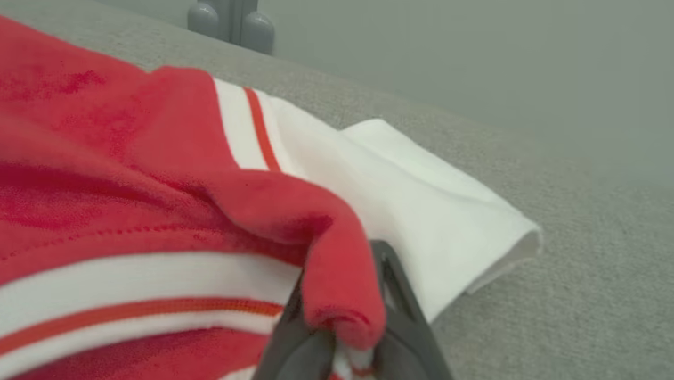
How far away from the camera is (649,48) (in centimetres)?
48.9

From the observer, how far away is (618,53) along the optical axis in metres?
0.499

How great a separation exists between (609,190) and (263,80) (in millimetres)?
189

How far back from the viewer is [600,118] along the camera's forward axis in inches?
21.66

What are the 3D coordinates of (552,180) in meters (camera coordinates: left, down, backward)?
(-0.107, -0.004, -0.219)

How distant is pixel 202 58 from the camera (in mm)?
238

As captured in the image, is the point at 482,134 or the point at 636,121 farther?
the point at 636,121

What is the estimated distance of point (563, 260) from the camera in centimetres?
17.7

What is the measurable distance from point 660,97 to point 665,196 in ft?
1.192

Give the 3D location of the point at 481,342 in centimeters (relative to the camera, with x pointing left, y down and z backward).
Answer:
(-4.6, 4.9, -13.7)

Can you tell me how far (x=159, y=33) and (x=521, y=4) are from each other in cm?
39.8

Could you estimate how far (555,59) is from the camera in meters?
0.516

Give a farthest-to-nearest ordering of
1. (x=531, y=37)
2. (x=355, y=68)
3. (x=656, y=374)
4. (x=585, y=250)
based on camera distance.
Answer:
(x=355, y=68), (x=531, y=37), (x=585, y=250), (x=656, y=374)

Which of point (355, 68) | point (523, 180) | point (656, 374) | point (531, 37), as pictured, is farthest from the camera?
point (355, 68)

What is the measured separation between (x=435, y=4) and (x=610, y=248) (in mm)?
388

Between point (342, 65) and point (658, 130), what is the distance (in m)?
0.402

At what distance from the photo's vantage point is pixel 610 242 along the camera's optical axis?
7.61 inches

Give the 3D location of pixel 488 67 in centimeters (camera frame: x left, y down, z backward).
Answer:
(-18.1, -14.6, -53.6)

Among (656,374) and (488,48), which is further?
(488,48)

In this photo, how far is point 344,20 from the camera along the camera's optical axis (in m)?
0.531

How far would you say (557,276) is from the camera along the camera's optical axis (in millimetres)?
169

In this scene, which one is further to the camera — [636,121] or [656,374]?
[636,121]

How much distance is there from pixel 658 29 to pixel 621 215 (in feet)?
1.253
